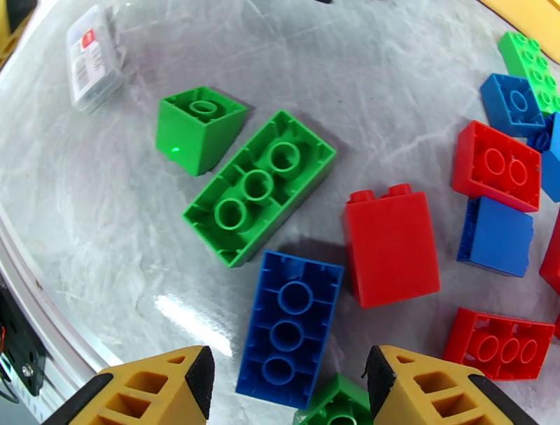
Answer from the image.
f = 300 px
Which direction, left or right from the camera's perspective, does the long green lego located at [255, 184] travel if someone pushes it directly away from the red lego located at [390, 245]?
Answer:
Left
If the long blue lego located at [289, 328] slid into the red lego located at [390, 245], which way would the red lego located at [390, 245] get knocked from the camera's view, left or right?
Answer:
Right
